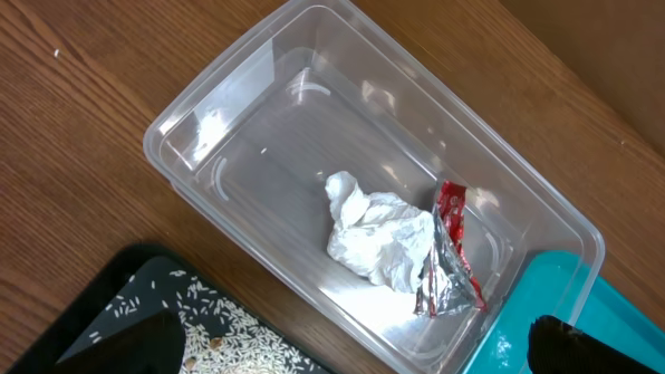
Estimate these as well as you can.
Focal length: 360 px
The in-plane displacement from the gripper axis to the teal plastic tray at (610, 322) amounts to 28.2 cm to the right and 22.4 cm down.
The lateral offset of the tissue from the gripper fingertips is 2.2 cm to the right.
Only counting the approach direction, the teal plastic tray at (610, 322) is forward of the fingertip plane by 23.1 cm.
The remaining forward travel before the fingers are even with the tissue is 20.2 cm.
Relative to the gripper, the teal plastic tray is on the right.
